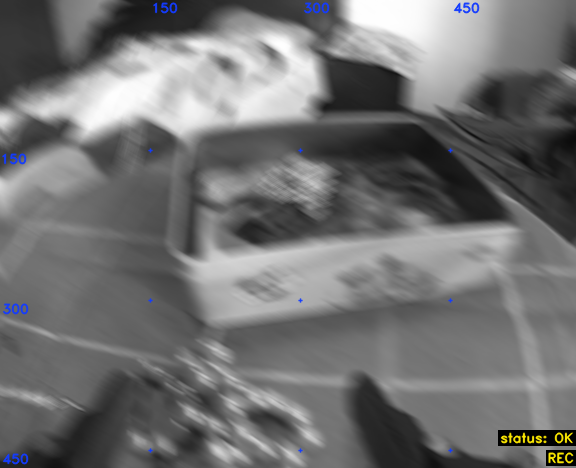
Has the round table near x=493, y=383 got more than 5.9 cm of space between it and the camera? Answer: Yes
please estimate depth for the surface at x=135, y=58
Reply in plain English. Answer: It's roughly 119.0 cm from the lens.
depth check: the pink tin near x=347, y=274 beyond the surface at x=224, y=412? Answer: Yes
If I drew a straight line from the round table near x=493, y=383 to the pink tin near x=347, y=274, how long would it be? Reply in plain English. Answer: Close to 10.0 cm.
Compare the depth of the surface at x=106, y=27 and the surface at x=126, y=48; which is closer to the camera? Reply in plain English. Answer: The surface at x=126, y=48, I think.
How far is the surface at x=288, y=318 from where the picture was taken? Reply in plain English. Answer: The depth is 17.2 cm.
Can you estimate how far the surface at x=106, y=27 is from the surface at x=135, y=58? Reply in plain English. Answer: About 164.5 cm.
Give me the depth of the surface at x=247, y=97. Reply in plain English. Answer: Looks like 105.3 cm.
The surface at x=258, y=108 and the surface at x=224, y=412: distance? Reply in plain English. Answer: The distance is about 112.1 cm.
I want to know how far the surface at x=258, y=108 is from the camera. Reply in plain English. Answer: I'd say 110.7 cm.
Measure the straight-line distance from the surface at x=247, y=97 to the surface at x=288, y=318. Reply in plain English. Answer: 102.7 cm or so.
